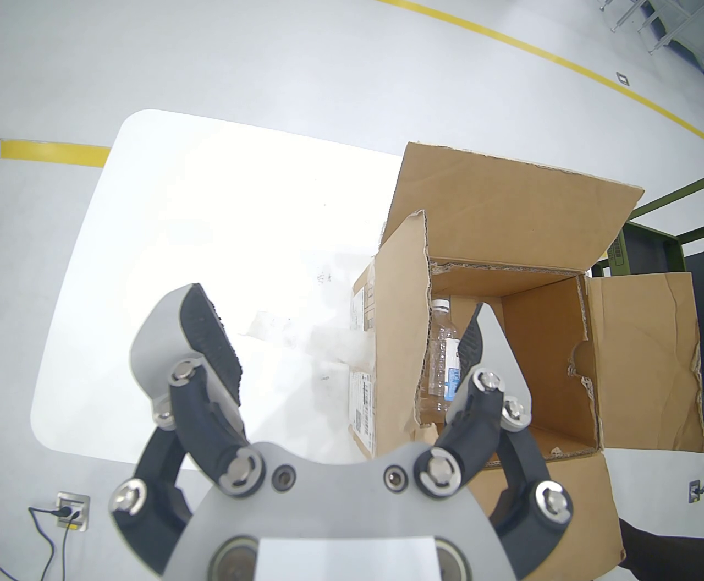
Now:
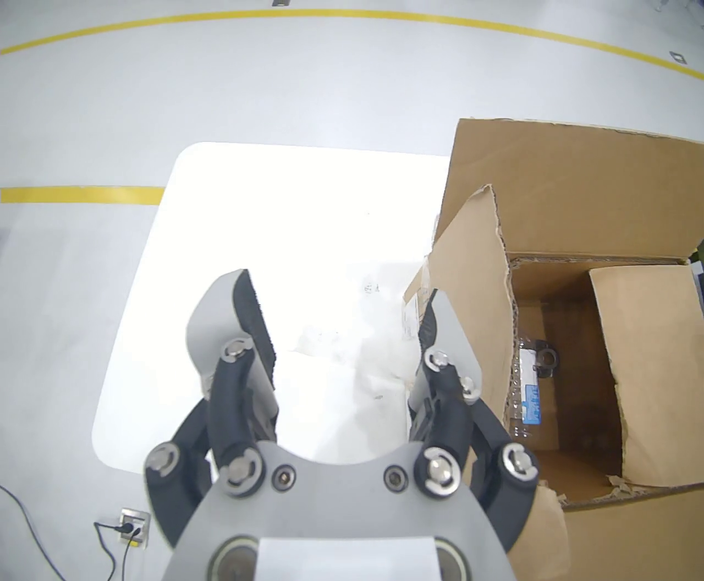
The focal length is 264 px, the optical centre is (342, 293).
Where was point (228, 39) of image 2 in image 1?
out of view
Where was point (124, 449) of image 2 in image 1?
[66, 432]
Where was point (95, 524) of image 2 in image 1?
[30, 509]
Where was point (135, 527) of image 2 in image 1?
[74, 510]
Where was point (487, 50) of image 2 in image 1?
[452, 48]
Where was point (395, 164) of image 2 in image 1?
[353, 159]
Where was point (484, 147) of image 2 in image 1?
[427, 168]
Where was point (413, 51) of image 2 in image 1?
[382, 36]
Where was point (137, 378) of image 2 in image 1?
[78, 360]
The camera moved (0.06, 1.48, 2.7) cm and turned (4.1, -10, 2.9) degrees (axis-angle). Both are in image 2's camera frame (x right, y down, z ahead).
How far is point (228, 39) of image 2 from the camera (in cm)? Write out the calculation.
Same point in image 1: out of view, so can't triangulate
Depth ~ 147.9 cm
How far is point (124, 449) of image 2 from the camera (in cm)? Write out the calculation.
Same point in image 1: (66, 432)
Lens distortion: too large to triangulate
Depth ~ 37.1 cm
